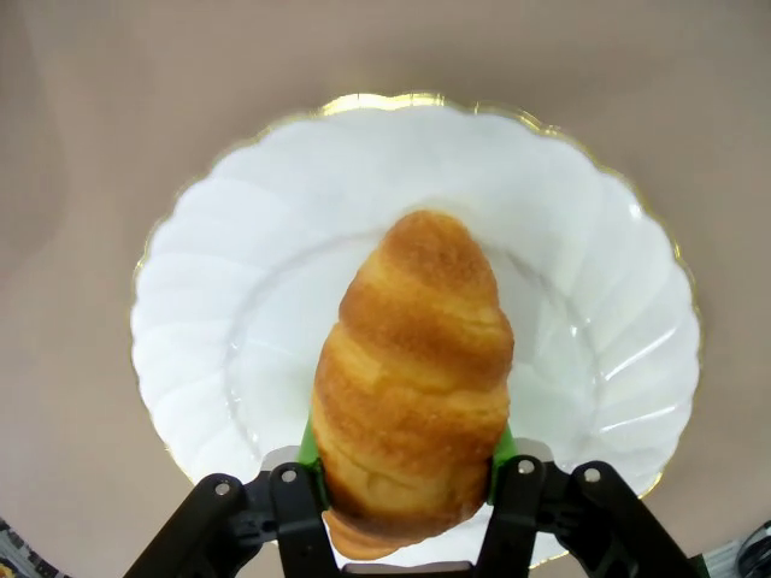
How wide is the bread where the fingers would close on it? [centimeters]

That'd be about 5.7 cm.

